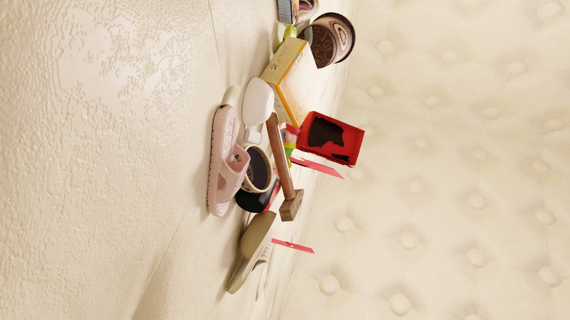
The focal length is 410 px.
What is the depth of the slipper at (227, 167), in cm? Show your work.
Edge pixels: (230, 104), (222, 216)
Real span across the line of sight: about 22.8 cm
Span in the image = sqrt((230 - 222)^2 + (216 - 104)^2) = 112 px
Distance = focal length * real span / span in the image = 410 * 22.8 / 112 = 83.5 cm
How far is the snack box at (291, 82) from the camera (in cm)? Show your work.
Edge pixels: (288, 37), (299, 127)
Real span across the line of sight: about 23.7 cm
Span in the image = sqrt((299 - 288)^2 + (127 - 37)^2) = 91 px
Distance = focal length * real span / span in the image = 410 * 23.7 / 91 = 106.8 cm
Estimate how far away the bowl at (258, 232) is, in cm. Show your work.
Edge pixels: (272, 211), (245, 258)
Real span across the line of sight: about 15.2 cm
Span in the image = sqrt((272 - 245)^2 + (258 - 211)^2) = 54 px
Distance = focal length * real span / span in the image = 410 * 15.2 / 54 = 115.4 cm
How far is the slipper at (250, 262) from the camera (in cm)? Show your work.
Edge pixels: (270, 228), (229, 293)
Real span across the line of sight: about 22.8 cm
Span in the image = sqrt((270 - 229)^2 + (293 - 228)^2) = 77 px
Distance = focal length * real span / span in the image = 410 * 22.8 / 77 = 121.4 cm
